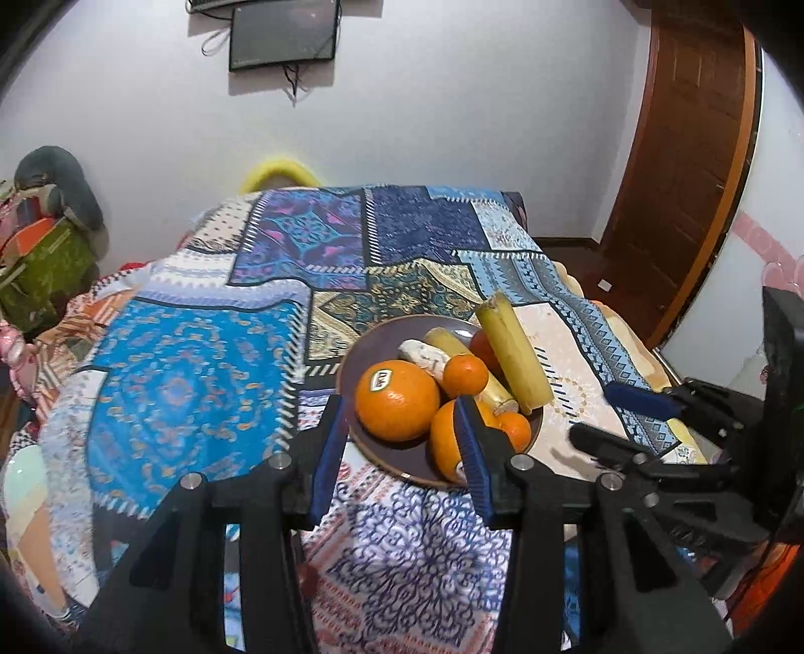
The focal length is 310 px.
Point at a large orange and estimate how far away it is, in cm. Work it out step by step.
Location: (397, 400)
Edges: (376, 436), (415, 364)
Size in the image = √((415 - 376)² + (436 - 364)²) = 82 px
Actual size ≈ 6.3 cm
Distance from the camera = focal length · actual size / size in the image = 310 · 6.3 / 82 = 23.8 cm
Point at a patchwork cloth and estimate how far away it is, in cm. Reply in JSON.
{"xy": [221, 357], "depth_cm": 27.3}
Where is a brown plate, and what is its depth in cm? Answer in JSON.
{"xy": [408, 462], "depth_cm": 22.5}
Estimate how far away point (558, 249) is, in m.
1.90
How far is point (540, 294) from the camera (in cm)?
44.4
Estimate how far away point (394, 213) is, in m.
0.54
